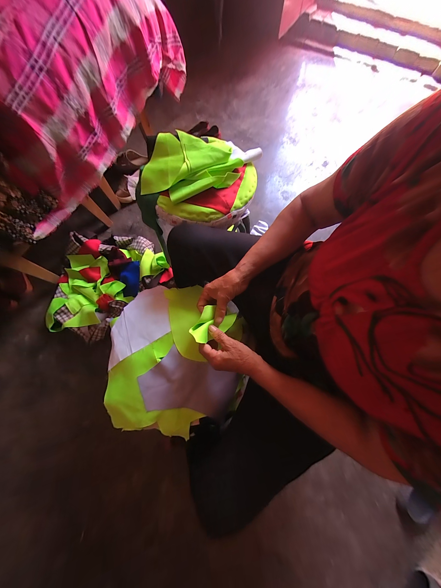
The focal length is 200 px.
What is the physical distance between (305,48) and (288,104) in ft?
1.796

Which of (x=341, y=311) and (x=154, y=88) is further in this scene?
(x=154, y=88)

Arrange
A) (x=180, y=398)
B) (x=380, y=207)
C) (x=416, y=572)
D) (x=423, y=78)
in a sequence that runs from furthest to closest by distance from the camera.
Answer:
(x=423, y=78) → (x=416, y=572) → (x=180, y=398) → (x=380, y=207)

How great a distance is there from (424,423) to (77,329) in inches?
39.19

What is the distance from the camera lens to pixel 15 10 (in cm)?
43.5

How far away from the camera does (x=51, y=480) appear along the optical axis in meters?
0.690

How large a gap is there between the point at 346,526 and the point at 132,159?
1876mm

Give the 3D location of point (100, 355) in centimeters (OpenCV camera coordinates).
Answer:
(-50.2, 25.6, 82.7)

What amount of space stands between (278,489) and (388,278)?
396mm

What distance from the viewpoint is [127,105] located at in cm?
71.3

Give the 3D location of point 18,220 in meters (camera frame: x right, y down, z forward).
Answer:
(-0.649, -0.237, 0.638)

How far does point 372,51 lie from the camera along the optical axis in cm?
121.0

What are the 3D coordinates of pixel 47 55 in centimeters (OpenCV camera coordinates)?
(-41.7, -57.6, 47.8)

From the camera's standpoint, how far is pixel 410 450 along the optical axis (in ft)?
0.687

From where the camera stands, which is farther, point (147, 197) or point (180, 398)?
point (147, 197)

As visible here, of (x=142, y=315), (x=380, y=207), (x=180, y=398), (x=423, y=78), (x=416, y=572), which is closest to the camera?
(x=380, y=207)

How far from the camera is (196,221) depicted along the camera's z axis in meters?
0.500

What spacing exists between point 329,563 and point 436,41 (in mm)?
2451

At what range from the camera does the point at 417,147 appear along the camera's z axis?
0.633 feet

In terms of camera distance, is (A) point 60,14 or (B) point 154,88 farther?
(B) point 154,88

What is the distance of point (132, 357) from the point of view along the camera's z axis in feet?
1.571

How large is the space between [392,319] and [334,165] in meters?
1.237

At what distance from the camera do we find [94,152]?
2.238 feet
